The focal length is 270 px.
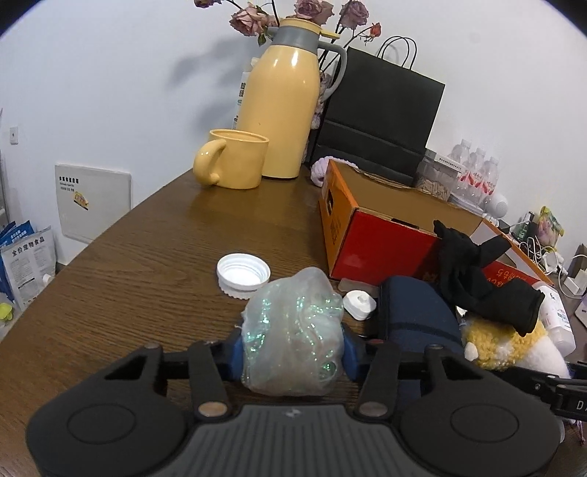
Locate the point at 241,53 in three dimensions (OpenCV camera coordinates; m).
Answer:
(-0.142, -0.568, 0.562)

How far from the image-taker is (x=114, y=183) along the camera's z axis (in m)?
0.760

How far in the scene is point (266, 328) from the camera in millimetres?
121

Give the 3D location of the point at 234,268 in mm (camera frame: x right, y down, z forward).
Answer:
(-45, 3, 205)

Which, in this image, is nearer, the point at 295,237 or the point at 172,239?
the point at 172,239

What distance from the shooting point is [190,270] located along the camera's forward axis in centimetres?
21.5

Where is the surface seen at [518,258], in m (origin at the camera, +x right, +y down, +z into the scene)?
(0.364, -0.010, 0.332)

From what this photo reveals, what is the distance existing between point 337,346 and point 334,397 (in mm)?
47

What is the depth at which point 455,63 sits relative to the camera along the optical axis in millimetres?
515

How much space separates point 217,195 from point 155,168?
0.552 meters

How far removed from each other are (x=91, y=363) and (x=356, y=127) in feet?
2.117

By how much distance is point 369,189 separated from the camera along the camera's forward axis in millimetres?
428

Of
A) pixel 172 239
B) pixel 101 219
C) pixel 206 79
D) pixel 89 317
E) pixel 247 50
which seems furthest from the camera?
pixel 101 219

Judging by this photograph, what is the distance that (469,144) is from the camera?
613 millimetres

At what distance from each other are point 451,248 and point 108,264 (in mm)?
295

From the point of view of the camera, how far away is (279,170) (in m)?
0.472

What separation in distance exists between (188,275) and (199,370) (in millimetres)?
144

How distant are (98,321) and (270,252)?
17.1 centimetres

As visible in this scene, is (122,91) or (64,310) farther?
(122,91)

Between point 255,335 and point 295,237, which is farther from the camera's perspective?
point 295,237

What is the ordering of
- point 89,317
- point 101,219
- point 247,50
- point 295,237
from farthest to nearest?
point 101,219
point 247,50
point 295,237
point 89,317

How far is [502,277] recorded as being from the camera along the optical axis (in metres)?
0.240

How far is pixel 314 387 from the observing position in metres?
0.118
